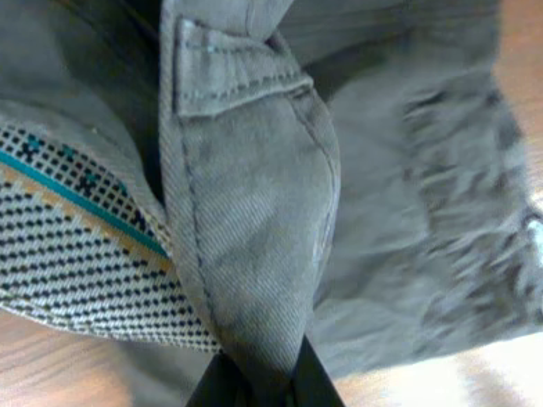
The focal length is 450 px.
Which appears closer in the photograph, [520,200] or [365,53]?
[365,53]

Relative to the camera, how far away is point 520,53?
12.17 inches

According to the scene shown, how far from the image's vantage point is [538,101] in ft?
1.046

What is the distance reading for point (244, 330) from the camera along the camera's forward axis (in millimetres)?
86

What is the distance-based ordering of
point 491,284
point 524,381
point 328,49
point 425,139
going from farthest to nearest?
point 524,381
point 491,284
point 425,139
point 328,49

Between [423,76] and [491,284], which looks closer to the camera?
[423,76]

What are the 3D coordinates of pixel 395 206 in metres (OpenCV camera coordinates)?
(0.086, 0.002, 0.312)

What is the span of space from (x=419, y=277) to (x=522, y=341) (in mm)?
115

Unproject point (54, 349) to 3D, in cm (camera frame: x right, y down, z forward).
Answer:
(-14.3, 9.6, 29.5)

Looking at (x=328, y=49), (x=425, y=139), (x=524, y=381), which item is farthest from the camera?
(x=524, y=381)

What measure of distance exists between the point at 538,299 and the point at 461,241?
8.2 cm

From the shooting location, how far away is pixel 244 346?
83mm

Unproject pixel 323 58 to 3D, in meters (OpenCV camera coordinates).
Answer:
(0.033, -0.092, 0.284)

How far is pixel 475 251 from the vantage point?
12.86 inches

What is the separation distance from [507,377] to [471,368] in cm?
3.4

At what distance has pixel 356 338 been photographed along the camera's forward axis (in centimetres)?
32.6

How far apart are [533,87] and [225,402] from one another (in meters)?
0.335

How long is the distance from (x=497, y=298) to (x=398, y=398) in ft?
0.351

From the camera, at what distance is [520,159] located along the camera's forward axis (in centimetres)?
32.2

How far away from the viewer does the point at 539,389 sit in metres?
0.369

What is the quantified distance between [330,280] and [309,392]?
0.825 ft

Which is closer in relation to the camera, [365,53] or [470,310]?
[365,53]

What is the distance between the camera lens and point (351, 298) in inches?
12.50
